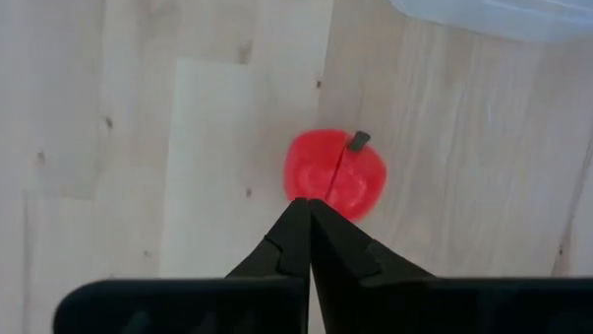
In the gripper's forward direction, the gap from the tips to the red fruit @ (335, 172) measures 5.9 centimetres.
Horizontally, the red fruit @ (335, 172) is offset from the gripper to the right.
